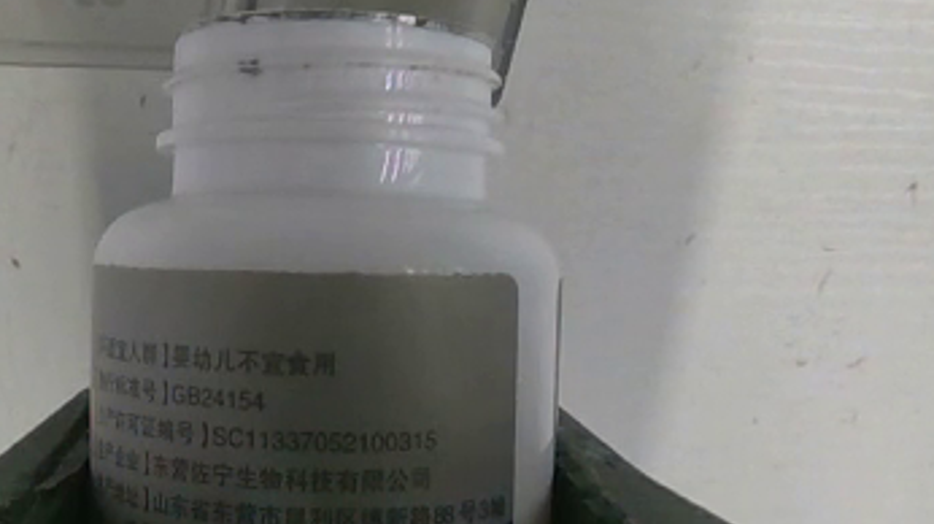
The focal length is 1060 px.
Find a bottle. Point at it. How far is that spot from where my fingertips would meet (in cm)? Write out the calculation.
Where the fingertips would meet: pixel (323, 409), depth ≈ 14.9 cm
Bottle: pixel (325, 325), depth ≈ 9.5 cm
Forward = object depth − fingertip depth = 9.5 − 14.9 = -5.4 cm
Right of the fingertips ≈ 0.0 cm
Down from the fingertips ≈ -1.4 cm
Distance = √(forward² + right² + down²) = √((-5.4)² + 0.0² + (-1.4)²) = 5.6 cm
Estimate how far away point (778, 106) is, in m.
0.170
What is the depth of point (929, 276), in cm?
18.3
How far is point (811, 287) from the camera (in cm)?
18.7
